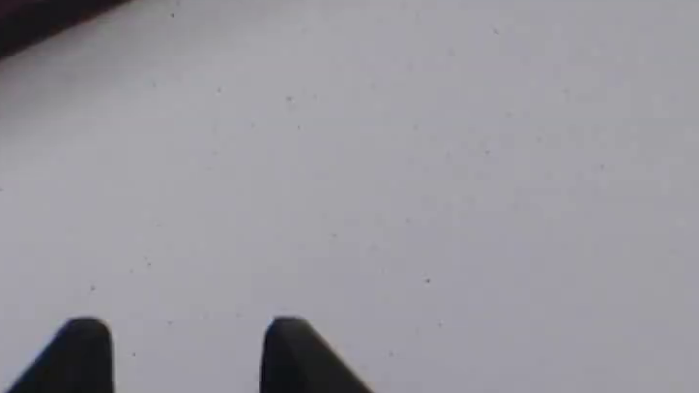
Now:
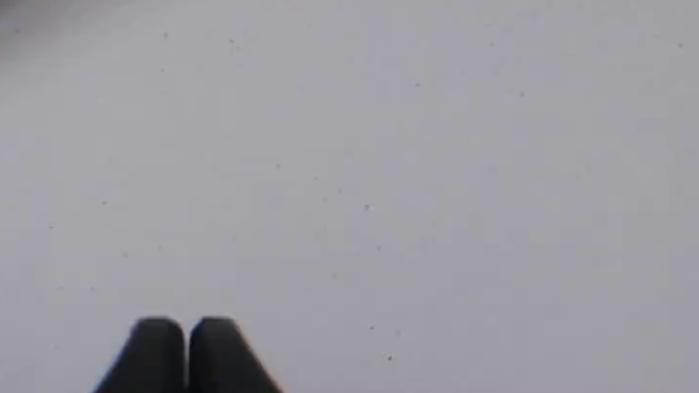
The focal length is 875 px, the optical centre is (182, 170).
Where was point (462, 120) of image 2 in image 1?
[535, 190]
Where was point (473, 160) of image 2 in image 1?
[545, 232]
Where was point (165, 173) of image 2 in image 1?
[216, 234]
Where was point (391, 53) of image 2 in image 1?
[460, 116]
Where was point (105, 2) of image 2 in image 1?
[160, 52]
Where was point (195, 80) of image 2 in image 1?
[251, 137]
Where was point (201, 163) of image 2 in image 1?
[254, 224]
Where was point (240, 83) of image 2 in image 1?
[298, 142]
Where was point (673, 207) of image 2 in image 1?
out of view
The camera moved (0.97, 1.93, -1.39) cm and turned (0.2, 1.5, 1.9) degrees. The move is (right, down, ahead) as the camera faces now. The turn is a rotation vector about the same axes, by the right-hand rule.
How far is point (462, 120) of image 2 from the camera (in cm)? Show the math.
In image 1: (535, 190)
Lens distortion: small
With the camera's turn undone = (535, 190) rotated by (-0.2, -1.5, -1.9) degrees = (509, 182)
Shift in y = 182 − 120 = 62 px
Pixels from centre = 182 − 170 = 12 px
Depth = (focal length × move down − pixels from centre × move ahead) / shift = (875 × 1.93 − 12 × (-1.39)) / 62 = (1688.75 − (-16.68)) / 62 = 1705.43 / 62 = 27.5 cm
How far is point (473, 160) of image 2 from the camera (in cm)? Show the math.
In image 1: (545, 232)
Lens distortion: small
With the camera's turn undone = (545, 232) rotated by (-0.2, -1.5, -1.9) degrees = (520, 223)
Shift in y = 223 − 160 = 63 px
Pixels from centre = 223 − 170 = 53 px
Depth = (focal length × move down − pixels from centre × move ahead) / shift = (875 × 1.93 − 53 × (-1.39)) / 63 = (1688.75 − (-73.67)) / 63 = 1762.42 / 63 = 28.0 cm
